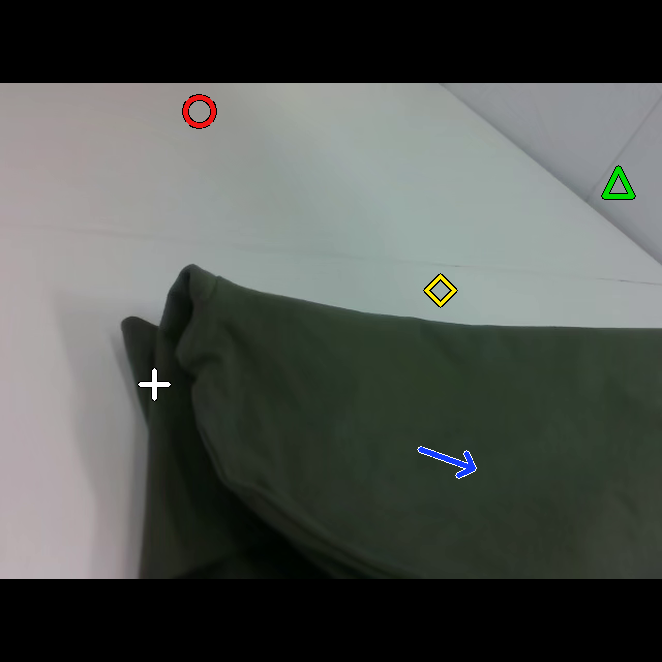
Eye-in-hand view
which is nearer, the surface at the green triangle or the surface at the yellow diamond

Looks like the surface at the yellow diamond.

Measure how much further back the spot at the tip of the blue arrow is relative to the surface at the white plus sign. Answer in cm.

5.1 cm, approximately.

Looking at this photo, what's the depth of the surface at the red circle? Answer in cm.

About 56.7 cm from the camera.

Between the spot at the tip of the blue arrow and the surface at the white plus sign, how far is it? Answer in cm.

It's about 16.8 cm.

